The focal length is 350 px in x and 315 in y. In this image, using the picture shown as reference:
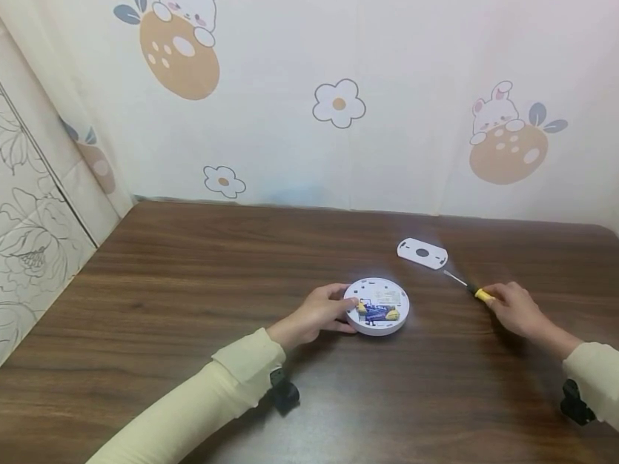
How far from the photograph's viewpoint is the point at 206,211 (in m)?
0.745

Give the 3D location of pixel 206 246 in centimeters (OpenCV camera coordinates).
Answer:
(-19.0, 3.1, 66.7)

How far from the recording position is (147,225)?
724 mm

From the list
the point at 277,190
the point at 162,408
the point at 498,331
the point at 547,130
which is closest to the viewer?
the point at 162,408

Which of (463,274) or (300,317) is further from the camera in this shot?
(463,274)

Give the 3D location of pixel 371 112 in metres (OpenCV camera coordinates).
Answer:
(0.103, -0.221, 0.571)

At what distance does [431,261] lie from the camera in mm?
605

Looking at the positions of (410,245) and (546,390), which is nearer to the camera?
(546,390)

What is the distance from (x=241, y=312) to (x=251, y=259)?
4.77 inches

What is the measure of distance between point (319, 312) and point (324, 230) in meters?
0.274

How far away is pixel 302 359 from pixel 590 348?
35.1cm

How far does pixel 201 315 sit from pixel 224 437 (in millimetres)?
191

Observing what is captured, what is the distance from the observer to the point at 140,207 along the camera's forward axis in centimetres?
76.4

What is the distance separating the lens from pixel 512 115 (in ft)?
1.791

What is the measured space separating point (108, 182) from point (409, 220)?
1.852 ft

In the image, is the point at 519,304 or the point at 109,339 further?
the point at 109,339

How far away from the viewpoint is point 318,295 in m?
0.474

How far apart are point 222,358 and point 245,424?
106mm

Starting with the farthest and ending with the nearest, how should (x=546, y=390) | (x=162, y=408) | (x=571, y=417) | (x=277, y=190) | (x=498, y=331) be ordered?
(x=277, y=190), (x=498, y=331), (x=546, y=390), (x=571, y=417), (x=162, y=408)

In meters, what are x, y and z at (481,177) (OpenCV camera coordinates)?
(0.328, -0.116, 0.630)

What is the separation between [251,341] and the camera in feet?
1.310

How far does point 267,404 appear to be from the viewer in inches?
17.02

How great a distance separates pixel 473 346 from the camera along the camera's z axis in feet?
1.568
